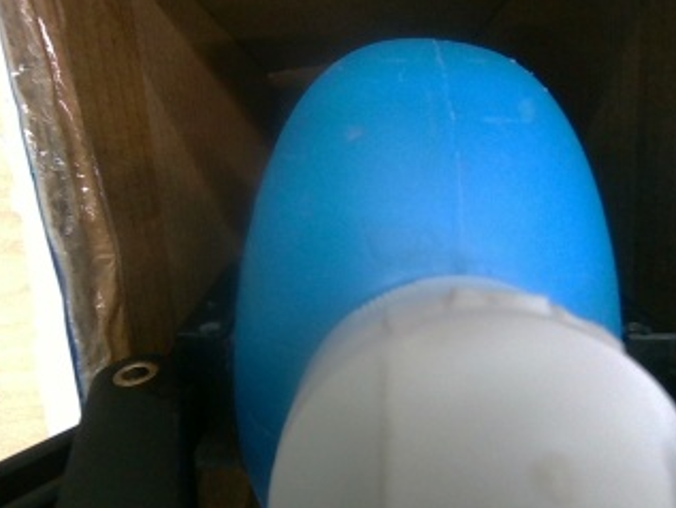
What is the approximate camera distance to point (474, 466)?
5.1 cm

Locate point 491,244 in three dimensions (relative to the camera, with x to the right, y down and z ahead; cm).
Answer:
(2.6, -0.2, 7.6)

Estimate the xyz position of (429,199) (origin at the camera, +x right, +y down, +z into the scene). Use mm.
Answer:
(15, -9, 76)

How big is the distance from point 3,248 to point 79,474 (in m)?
0.247

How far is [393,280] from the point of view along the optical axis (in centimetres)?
7.4

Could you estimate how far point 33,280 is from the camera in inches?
10.12

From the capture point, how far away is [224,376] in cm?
8.9

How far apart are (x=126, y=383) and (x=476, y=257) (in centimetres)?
6.1

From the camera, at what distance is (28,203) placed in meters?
0.250

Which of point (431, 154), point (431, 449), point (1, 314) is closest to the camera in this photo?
point (431, 449)

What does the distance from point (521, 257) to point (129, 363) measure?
70 mm

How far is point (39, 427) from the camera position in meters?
0.270

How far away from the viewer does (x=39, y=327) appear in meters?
0.261

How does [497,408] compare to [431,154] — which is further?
[431,154]

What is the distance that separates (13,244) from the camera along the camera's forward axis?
0.255m

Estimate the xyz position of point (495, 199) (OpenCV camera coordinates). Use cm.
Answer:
(2.7, -0.9, 7.8)

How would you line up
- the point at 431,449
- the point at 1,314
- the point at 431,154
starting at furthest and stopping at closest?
the point at 1,314 > the point at 431,154 > the point at 431,449

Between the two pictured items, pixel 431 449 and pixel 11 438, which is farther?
pixel 11 438

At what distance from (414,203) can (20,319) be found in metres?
0.268

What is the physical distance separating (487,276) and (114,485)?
0.061 meters

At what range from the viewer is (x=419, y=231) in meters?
0.075
